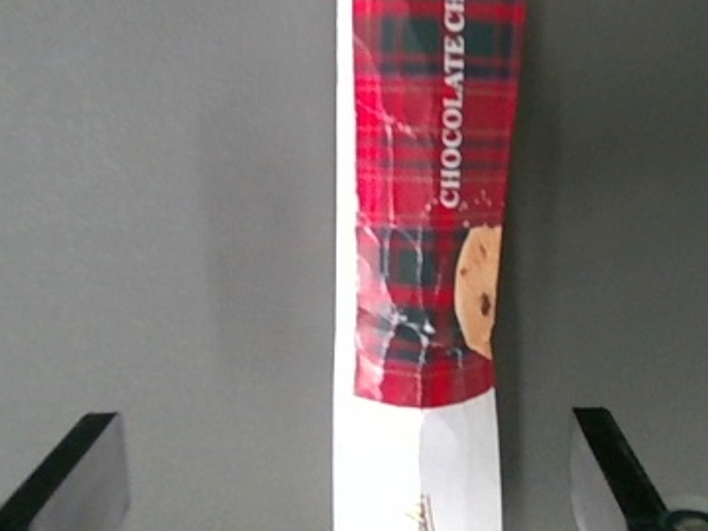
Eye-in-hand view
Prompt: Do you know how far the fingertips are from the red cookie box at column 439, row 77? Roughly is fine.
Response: around 0.08 m

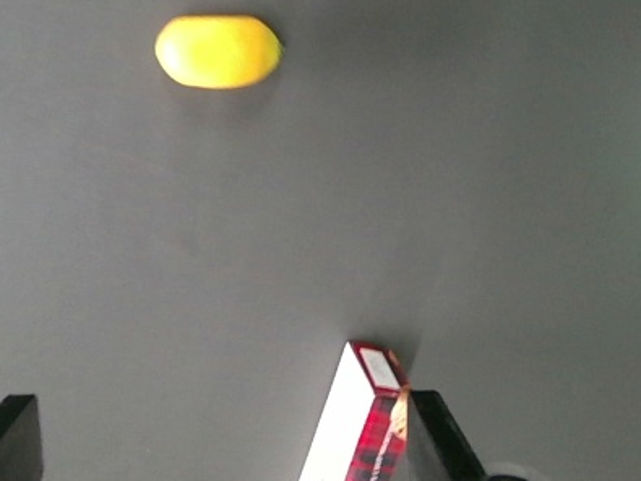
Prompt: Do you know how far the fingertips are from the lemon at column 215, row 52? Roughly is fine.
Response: around 0.30 m

